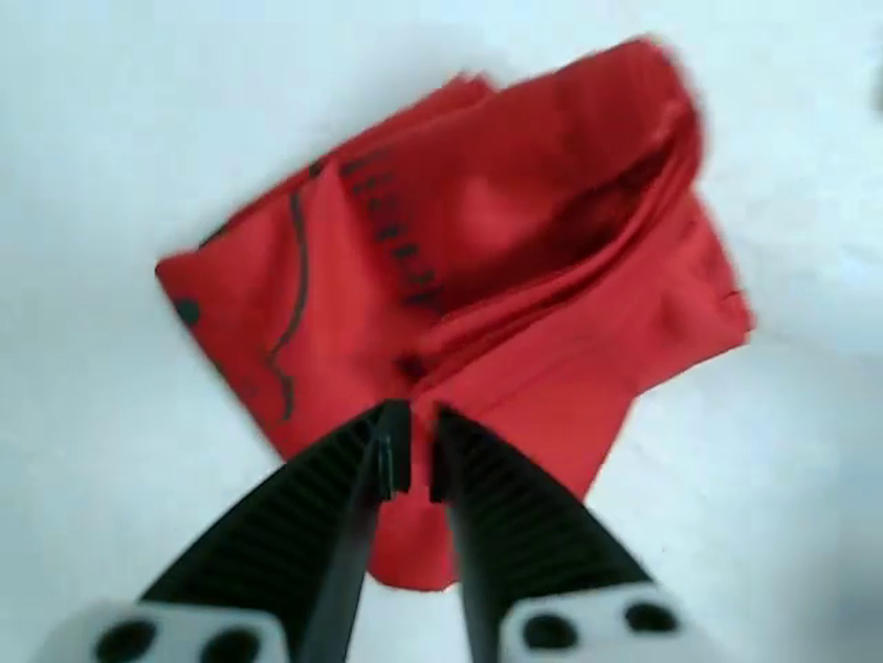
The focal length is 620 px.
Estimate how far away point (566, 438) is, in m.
0.20
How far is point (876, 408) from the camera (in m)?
0.21
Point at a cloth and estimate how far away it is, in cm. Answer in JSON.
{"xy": [504, 256], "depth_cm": 18.5}
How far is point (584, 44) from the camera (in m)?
0.19
